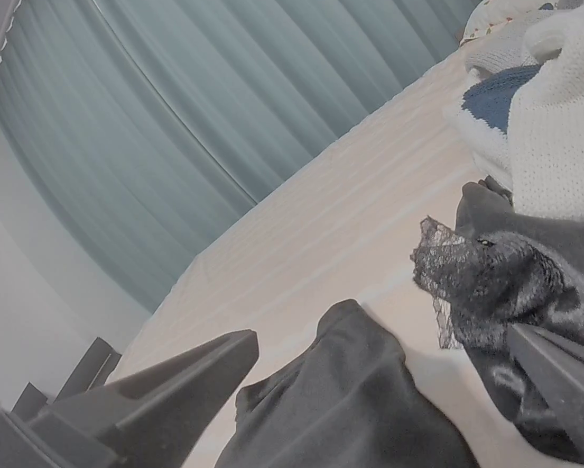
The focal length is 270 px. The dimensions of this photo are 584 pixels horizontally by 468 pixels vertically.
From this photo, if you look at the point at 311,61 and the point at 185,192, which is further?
the point at 185,192

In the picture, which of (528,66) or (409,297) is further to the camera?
(409,297)

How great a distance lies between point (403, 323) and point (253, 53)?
4.607 feet

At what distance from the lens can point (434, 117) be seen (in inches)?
14.53

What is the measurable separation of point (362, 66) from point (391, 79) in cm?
15.5

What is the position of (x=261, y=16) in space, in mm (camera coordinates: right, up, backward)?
(-205, 995, -1081)

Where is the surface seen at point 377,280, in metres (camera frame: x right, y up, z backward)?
(0.064, -0.037, -0.205)

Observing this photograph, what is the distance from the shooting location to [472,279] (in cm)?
7.6

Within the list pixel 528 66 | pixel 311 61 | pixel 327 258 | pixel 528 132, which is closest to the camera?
pixel 528 132

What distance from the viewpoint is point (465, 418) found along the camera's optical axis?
8.8 cm

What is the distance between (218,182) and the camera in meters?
1.599

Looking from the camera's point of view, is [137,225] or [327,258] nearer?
[327,258]

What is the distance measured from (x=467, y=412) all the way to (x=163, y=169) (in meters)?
1.836

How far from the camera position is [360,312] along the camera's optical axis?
0.592ft

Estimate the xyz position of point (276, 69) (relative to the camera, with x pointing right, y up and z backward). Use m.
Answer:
(-0.110, 0.775, -1.201)

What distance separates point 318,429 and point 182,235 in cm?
191.8

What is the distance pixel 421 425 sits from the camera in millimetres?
93

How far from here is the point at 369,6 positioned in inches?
37.40

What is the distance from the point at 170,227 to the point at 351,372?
192.0cm

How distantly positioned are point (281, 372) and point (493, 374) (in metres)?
0.152

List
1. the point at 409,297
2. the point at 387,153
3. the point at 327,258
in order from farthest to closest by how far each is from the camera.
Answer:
1. the point at 387,153
2. the point at 327,258
3. the point at 409,297

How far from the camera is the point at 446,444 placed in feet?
0.269

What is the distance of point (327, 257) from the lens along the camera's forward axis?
306 mm
